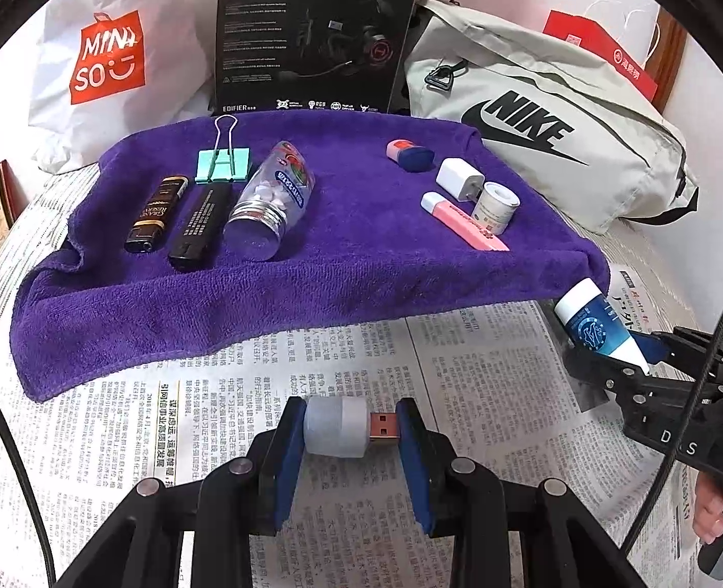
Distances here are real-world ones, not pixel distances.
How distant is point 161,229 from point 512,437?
229 millimetres

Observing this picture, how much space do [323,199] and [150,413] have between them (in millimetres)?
170

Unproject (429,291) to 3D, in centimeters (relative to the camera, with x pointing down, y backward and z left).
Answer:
(-0.2, -15.2, -3.3)

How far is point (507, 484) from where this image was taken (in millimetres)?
69

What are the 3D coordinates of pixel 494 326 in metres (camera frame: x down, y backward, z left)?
(0.018, -0.170, -0.077)

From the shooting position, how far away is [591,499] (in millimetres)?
104

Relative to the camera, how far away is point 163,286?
10.8 centimetres

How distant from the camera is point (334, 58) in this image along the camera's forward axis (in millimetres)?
283

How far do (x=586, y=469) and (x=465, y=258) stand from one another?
5.26 inches

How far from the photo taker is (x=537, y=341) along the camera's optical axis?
0.17 m

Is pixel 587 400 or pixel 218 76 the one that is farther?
pixel 218 76

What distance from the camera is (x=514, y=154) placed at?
29.9cm

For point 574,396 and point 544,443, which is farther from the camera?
point 574,396

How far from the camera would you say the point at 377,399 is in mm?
132

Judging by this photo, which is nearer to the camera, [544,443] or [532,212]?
[544,443]

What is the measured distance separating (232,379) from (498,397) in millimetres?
128

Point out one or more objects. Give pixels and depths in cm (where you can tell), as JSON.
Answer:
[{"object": "purple towel", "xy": [356, 268], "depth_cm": 13.0}, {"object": "small white roll", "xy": [496, 207], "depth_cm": 20.6}, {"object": "black headset box", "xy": [315, 43]}, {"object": "white Miniso bag", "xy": [110, 64]}, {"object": "white charger plug", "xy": [458, 176], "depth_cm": 23.2}, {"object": "red-and-blue eraser", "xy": [407, 153], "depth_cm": 25.3}]

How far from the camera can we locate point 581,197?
277 mm
